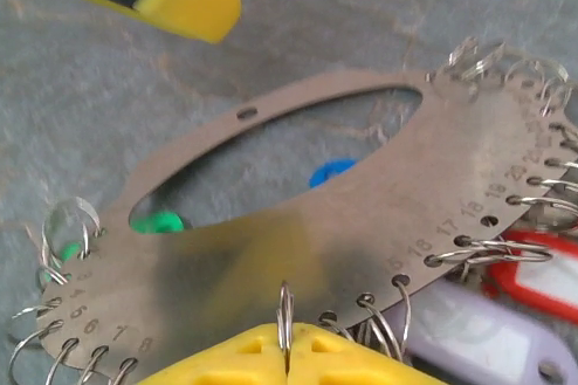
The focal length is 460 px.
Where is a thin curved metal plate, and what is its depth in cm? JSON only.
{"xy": [158, 298], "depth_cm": 12.0}
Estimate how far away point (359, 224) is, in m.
0.122
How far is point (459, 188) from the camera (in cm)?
12.4
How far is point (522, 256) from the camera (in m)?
0.111
